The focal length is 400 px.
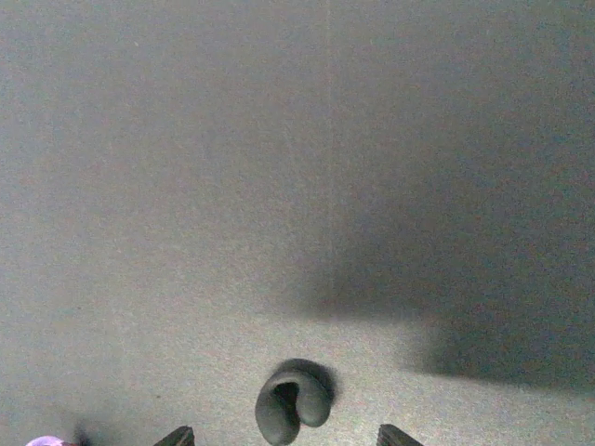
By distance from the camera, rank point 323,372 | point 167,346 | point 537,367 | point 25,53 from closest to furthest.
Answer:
point 537,367
point 323,372
point 167,346
point 25,53

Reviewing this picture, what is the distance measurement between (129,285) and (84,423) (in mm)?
72

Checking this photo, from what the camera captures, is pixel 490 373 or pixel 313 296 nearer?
pixel 490 373

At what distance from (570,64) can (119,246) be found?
18.2 cm

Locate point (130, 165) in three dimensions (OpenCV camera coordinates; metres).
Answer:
(-0.077, -0.026, 0.181)

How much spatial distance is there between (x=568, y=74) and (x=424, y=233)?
62mm

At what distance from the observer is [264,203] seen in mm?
155

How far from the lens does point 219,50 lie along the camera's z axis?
16.7 cm

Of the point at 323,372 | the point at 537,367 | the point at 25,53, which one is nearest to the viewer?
the point at 537,367

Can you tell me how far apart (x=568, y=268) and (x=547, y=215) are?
1.6cm

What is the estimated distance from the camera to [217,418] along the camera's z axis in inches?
6.22

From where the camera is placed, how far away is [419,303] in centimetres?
13.3

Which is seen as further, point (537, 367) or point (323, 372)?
point (323, 372)

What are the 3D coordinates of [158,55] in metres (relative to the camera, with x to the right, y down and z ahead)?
(-0.063, -0.076, 0.179)

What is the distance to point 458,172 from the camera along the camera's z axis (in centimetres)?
13.1

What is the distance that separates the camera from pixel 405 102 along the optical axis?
138mm

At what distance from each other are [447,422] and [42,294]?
194 millimetres

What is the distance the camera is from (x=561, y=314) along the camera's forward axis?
0.119 meters

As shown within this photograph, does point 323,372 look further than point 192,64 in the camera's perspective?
No

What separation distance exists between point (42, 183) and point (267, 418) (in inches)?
6.54

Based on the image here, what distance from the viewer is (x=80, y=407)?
0.185 metres

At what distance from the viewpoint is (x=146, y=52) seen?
18.2 cm

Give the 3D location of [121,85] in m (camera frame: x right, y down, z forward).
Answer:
(-0.084, -0.065, 0.187)
